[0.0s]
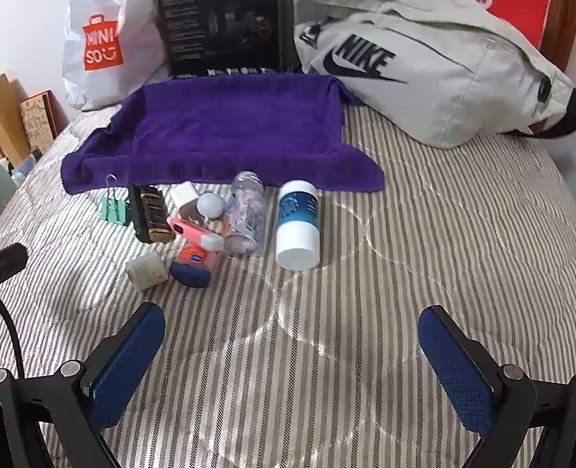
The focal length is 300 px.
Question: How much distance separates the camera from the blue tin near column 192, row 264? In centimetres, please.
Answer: 23.7 cm or so.

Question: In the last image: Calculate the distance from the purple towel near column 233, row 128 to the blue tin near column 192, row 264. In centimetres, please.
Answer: Estimated: 21.6 cm.

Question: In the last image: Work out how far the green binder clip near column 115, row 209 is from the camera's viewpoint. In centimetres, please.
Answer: Maybe 28.7 cm.

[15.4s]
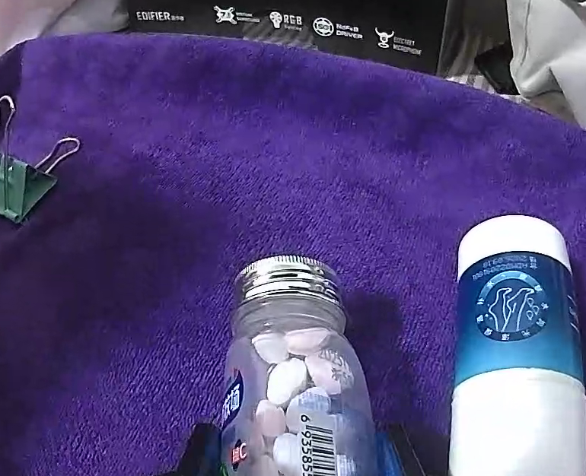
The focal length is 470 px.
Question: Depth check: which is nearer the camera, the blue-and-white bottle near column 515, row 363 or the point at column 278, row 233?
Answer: Pretty sure it's the blue-and-white bottle near column 515, row 363.

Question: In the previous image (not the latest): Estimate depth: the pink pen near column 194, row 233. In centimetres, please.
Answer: Looks like 24.7 cm.

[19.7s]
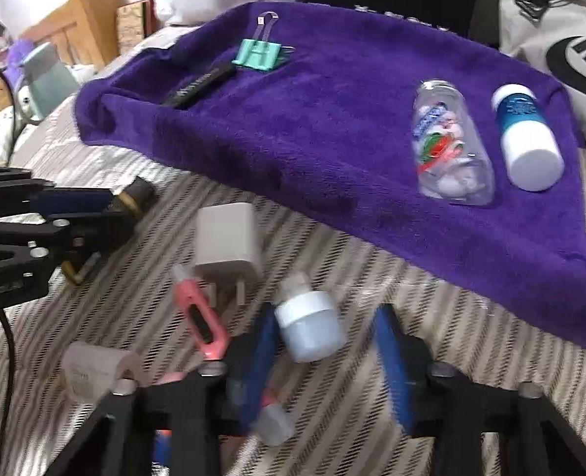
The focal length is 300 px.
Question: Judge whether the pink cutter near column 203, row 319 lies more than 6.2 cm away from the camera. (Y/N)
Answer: Y

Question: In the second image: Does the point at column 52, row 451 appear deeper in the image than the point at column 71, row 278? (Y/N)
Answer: N

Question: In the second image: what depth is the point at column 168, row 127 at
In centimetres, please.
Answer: Around 21.1 cm.

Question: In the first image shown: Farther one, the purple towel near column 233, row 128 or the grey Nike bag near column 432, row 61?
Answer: The purple towel sits farther back.

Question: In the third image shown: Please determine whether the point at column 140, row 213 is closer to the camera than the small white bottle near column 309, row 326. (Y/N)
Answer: N

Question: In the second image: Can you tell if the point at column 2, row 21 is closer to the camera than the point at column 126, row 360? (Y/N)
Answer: N

